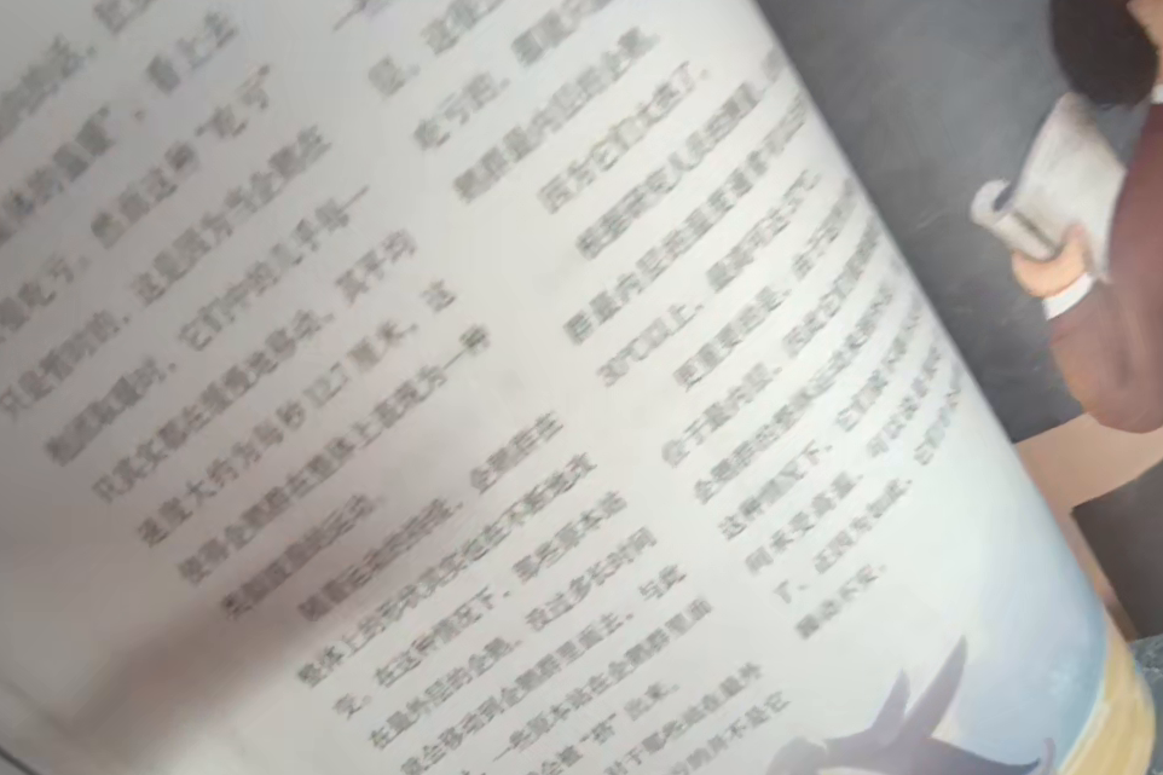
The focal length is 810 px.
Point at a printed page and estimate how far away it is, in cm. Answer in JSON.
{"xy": [200, 236], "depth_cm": 11.1}
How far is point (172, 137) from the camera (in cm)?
10.6
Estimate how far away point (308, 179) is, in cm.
11.0
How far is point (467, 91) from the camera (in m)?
0.110
